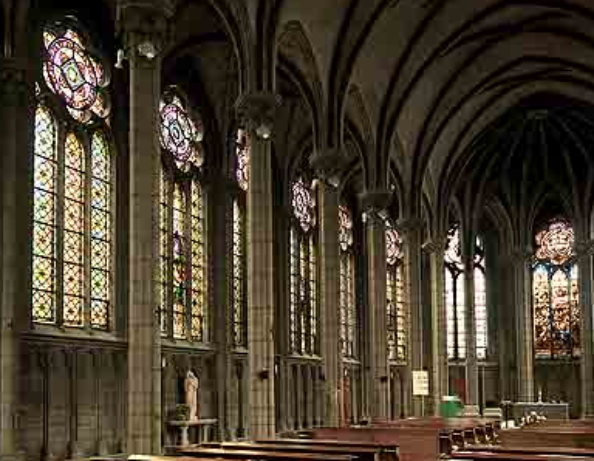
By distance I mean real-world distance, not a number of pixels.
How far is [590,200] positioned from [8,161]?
1342 inches

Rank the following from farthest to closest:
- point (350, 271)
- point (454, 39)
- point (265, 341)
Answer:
point (350, 271) → point (454, 39) → point (265, 341)

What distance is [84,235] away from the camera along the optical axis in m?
19.0

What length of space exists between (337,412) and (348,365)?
1248 cm

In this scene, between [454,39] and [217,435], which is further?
[454,39]

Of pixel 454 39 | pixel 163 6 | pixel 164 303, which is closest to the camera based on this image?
pixel 163 6

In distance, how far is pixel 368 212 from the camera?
27963 mm

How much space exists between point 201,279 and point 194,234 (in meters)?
1.42

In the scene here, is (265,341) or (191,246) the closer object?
(265,341)

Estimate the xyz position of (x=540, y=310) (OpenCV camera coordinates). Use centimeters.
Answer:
(1411, 470, 4621)

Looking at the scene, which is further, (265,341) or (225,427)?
(225,427)

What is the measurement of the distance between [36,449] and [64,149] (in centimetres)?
719

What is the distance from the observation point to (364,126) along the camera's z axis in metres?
28.5

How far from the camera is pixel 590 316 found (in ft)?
135

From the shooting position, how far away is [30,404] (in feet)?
54.4

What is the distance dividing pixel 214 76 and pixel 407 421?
12.1m

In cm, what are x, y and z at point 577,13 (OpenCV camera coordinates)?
(914, -706, 2688)

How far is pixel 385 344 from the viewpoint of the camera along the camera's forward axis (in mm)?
28116

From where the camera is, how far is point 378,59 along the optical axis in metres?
26.9

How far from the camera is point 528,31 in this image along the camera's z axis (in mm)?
29685

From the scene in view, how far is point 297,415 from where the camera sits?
28.8 m

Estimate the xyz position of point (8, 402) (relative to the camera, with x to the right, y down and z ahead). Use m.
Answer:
(-5.97, 3.56, 15.44)

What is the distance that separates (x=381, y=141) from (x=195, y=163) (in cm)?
744
